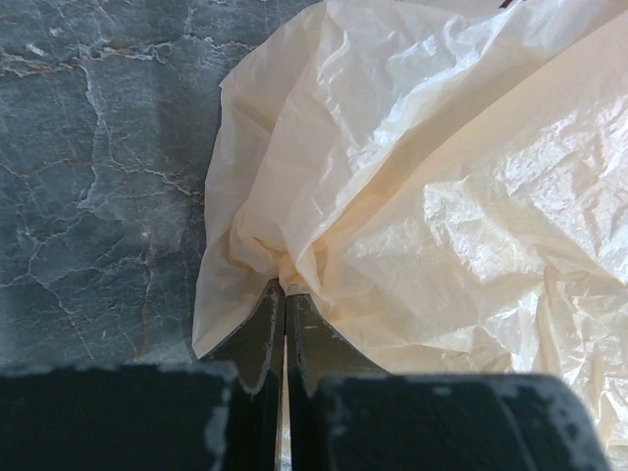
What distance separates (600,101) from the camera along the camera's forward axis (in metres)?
0.198

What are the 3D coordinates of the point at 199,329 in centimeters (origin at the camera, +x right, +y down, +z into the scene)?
(-4.0, 3.3, 14.6)

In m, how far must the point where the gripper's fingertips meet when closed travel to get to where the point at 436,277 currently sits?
0.063

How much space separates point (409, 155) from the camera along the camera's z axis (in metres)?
0.166

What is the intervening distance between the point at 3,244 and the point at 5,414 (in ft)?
0.323

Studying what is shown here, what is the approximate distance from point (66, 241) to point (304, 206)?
0.232ft

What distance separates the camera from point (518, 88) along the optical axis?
184mm

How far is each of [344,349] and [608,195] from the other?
0.183 metres

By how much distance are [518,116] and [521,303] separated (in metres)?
0.082

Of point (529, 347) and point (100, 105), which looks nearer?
point (100, 105)

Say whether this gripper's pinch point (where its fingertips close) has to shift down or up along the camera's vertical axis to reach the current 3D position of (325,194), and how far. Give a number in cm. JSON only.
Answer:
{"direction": "up", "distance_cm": 3.2}

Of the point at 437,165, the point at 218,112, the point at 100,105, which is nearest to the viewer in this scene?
the point at 100,105

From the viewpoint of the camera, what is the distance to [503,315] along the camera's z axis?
18.8 centimetres

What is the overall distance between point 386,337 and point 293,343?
83mm

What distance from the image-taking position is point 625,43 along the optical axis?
200 mm

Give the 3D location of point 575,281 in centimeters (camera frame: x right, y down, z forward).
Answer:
(12.6, 2.2, 21.1)

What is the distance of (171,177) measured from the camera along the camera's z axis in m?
0.134

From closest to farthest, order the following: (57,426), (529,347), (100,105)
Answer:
(57,426) → (100,105) → (529,347)

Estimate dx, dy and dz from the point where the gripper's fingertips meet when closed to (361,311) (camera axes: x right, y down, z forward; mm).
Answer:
(28, 10, 13)

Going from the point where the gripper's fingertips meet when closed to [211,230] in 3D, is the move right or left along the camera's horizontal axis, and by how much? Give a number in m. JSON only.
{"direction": "left", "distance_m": 0.025}

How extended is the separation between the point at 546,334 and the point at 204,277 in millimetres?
164

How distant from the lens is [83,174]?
118 mm

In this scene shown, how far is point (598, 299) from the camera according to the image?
21.6 centimetres

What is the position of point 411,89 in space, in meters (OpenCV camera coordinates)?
(0.033, -0.050, 0.148)

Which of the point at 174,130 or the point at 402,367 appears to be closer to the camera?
the point at 174,130

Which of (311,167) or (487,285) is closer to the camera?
(311,167)

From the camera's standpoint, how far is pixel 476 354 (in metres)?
0.185
